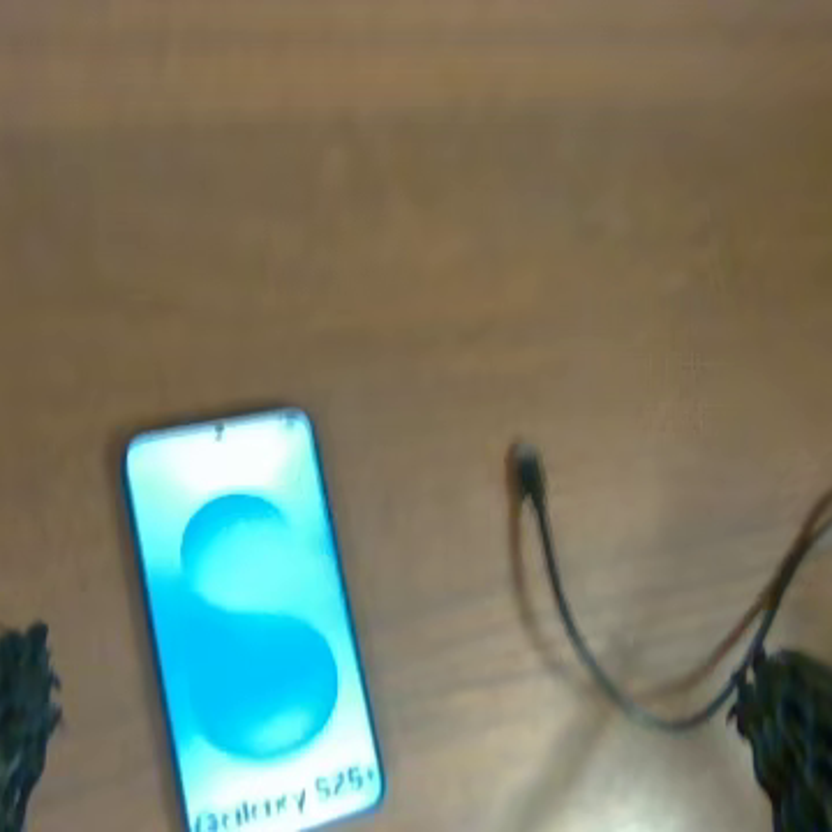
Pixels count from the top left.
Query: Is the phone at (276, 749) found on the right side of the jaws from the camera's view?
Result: No.
